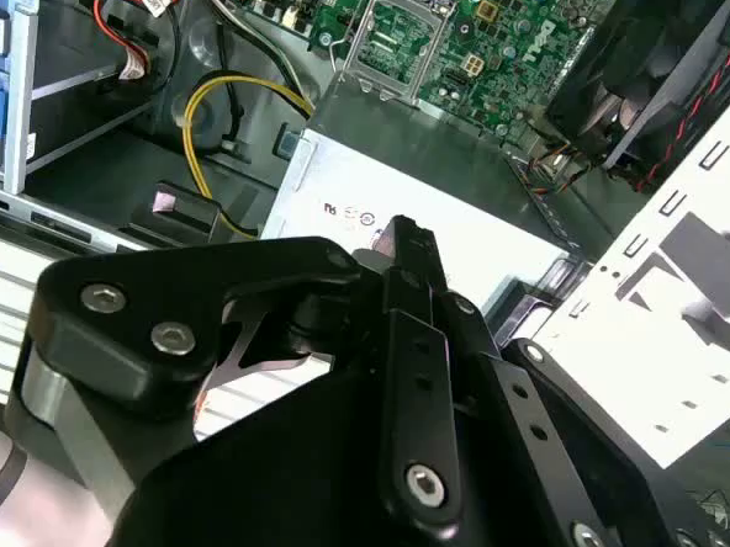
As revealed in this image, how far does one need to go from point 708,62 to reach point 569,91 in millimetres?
90

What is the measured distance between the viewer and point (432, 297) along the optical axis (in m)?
0.125

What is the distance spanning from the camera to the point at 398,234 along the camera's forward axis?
0.149 meters

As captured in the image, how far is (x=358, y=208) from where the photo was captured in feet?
0.719

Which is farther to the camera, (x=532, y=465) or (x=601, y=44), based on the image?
(x=601, y=44)

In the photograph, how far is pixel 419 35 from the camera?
310 millimetres

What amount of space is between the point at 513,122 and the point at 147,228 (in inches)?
9.63

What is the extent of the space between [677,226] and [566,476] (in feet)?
1.052

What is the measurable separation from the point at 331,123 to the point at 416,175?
0.151ft

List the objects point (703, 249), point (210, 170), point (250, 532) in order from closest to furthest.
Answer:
point (250, 532)
point (703, 249)
point (210, 170)

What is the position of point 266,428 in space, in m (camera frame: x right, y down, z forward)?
(-0.014, 0.023, 0.071)

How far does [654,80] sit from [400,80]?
160 millimetres

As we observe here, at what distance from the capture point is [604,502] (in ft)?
0.297

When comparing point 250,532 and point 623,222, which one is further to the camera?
point 623,222

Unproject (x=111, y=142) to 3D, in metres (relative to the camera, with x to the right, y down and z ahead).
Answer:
(-0.168, -0.087, 0.324)

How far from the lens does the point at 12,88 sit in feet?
0.631

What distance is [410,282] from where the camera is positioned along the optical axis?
0.119 metres

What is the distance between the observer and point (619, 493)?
0.088m

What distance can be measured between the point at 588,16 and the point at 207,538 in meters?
0.346

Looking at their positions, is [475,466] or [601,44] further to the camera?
[601,44]

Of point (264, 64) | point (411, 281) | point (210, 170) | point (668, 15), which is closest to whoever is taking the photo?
point (411, 281)

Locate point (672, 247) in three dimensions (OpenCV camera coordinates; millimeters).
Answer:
(208, -18, 325)

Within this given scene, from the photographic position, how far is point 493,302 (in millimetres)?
241
